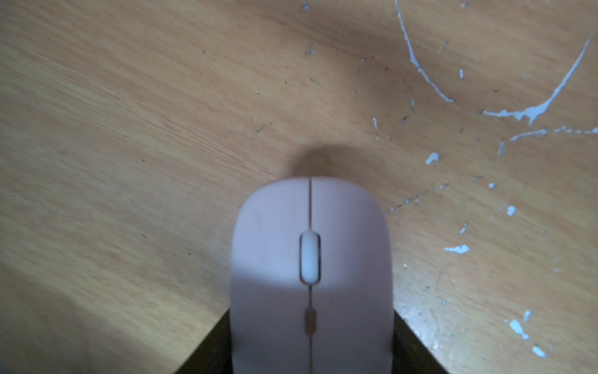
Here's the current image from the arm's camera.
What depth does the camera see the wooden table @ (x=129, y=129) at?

About 117 millimeters from the camera.

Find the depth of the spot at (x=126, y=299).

Roughly 123 millimeters from the viewpoint.

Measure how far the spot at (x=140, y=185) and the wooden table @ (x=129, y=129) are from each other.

Just about 30 millimeters.

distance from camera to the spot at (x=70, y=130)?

Looks like 120 millimeters.

